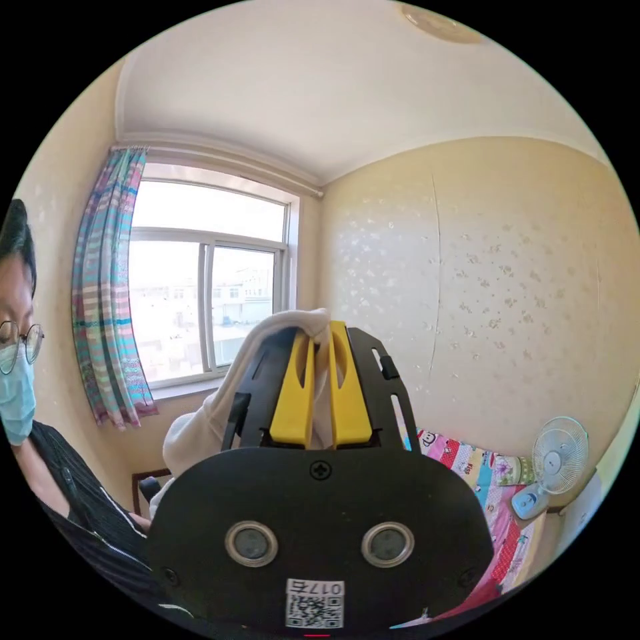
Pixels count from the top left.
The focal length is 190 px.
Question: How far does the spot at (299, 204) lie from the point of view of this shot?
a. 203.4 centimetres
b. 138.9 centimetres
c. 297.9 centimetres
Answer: a

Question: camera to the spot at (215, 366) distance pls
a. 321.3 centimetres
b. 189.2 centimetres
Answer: b

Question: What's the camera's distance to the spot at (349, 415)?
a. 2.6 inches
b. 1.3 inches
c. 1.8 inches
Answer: a

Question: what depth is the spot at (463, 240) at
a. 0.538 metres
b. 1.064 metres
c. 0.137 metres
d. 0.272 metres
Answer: b

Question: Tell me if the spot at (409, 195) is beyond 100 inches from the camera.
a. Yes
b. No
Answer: b

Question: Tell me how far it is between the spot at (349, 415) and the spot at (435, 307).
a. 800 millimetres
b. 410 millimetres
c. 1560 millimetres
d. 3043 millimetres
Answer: c

